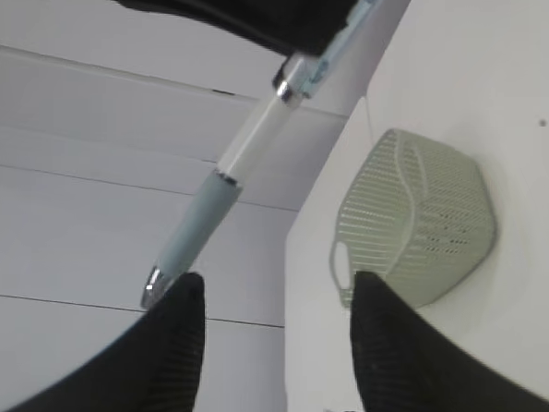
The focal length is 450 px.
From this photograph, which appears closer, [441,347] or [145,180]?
[441,347]

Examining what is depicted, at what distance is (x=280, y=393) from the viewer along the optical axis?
1.147 meters

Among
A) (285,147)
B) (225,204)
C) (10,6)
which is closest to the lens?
(225,204)

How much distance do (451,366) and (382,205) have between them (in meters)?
0.534

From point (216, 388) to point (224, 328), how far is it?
14.4cm

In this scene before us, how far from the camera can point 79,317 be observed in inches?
43.67

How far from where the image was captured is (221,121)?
1.031m

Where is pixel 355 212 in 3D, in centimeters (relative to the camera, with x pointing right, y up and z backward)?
(10.9, -0.8, -61.0)

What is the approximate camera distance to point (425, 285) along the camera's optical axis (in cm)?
46.6

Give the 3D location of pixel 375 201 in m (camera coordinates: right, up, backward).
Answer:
(0.131, 0.006, -0.596)

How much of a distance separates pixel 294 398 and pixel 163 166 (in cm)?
67.4

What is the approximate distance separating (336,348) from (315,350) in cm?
12.6

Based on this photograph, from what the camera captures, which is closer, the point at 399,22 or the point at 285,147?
the point at 399,22

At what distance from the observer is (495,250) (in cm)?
43.7

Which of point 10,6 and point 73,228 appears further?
point 73,228

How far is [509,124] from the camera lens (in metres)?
0.440

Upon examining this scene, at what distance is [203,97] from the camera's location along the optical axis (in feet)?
3.127

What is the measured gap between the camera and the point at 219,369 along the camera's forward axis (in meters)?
1.140

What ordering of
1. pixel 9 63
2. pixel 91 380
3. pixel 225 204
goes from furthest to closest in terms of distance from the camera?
pixel 9 63
pixel 225 204
pixel 91 380

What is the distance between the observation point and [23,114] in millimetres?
1060

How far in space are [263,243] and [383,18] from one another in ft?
2.487

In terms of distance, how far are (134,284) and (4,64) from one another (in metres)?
0.590

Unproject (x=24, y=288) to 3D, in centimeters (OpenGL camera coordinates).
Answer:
(-60.7, -20.0, -111.4)
